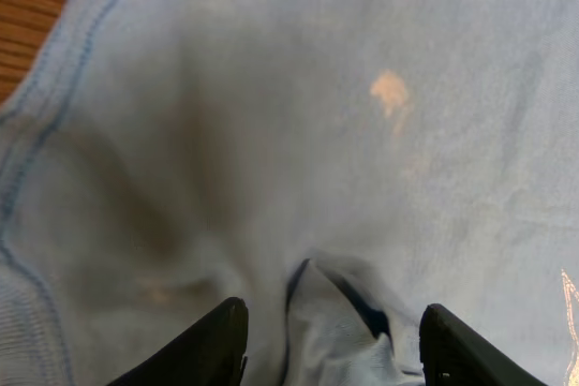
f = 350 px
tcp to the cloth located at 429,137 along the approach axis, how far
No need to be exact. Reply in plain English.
6 centimetres more.
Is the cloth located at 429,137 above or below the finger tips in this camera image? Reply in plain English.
The cloth located at 429,137 appears above the finger tips in the camera image.
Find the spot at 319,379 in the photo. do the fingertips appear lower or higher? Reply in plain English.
The fingertips are higher in the photo.
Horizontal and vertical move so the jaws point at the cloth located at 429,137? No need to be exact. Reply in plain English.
4 centimetres to the right and 3 centimetres up should do it.
